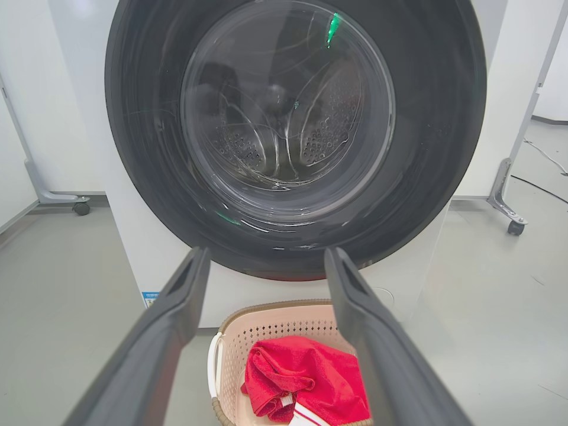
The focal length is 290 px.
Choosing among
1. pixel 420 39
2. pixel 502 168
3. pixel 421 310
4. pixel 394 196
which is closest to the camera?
pixel 420 39

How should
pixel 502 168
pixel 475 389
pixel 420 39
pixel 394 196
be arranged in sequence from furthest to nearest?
pixel 502 168, pixel 475 389, pixel 394 196, pixel 420 39

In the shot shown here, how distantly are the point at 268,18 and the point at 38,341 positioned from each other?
0.781 meters

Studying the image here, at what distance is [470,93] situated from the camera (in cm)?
32.8

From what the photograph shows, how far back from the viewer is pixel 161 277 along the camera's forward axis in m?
0.544

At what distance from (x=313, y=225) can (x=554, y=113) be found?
3452 millimetres

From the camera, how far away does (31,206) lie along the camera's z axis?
1.015 metres

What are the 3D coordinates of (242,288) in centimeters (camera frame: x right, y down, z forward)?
(-8.1, 15.2, 56.5)

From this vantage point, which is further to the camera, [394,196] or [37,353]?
[37,353]

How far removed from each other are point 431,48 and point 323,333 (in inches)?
19.10

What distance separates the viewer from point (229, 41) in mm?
392

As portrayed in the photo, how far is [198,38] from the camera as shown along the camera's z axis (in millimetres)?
379

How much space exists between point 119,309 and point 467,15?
831 mm

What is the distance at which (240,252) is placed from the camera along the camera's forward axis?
0.476 m

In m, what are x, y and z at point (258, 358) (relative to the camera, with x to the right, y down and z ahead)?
(-0.042, 0.246, 0.469)

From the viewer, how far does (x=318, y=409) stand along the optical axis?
419 millimetres

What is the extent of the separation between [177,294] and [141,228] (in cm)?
46.9

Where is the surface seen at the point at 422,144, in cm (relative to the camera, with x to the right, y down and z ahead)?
(17.6, -8.7, 37.5)

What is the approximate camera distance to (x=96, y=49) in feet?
1.229

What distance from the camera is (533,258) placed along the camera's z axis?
91.5cm

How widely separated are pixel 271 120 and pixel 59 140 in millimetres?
927

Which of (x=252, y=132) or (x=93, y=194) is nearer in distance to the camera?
(x=252, y=132)

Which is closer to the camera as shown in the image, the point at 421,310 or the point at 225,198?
the point at 225,198
